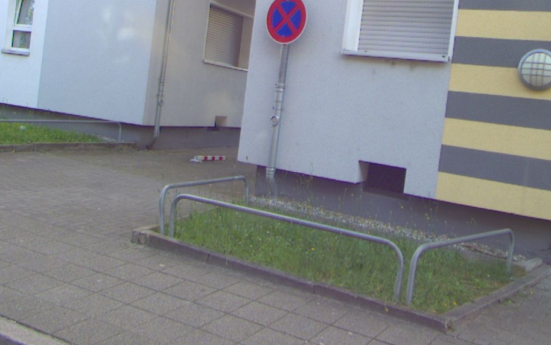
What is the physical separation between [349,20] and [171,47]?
20.7 ft

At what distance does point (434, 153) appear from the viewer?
20.8 feet

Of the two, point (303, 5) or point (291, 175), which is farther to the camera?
point (291, 175)

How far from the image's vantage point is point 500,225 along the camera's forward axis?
616 cm

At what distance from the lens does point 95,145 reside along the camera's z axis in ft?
37.0

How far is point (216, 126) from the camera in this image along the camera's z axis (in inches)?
582

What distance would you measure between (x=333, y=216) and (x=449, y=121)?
5.11 ft

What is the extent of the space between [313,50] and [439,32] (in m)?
1.47

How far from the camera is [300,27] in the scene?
6.89 metres

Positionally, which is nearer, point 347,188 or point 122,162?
point 347,188

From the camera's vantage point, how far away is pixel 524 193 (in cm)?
589

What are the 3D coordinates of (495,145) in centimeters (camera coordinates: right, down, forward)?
(224, -26, 600)

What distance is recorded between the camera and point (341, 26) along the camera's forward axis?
682 cm

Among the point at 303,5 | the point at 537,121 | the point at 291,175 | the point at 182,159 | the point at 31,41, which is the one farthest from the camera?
the point at 31,41

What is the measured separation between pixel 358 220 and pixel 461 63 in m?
2.06

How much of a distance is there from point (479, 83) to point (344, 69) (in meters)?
1.55

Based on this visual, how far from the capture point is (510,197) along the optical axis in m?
5.94

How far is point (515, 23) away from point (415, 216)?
223 cm

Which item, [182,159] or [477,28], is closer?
[477,28]

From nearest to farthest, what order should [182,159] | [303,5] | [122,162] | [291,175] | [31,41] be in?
[303,5] → [291,175] → [122,162] → [182,159] → [31,41]

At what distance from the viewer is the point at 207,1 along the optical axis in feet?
43.1

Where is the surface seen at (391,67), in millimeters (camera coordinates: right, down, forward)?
(1295, -1118, 6526)

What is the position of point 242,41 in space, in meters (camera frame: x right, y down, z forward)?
(-0.85, -3.30, 15.32)
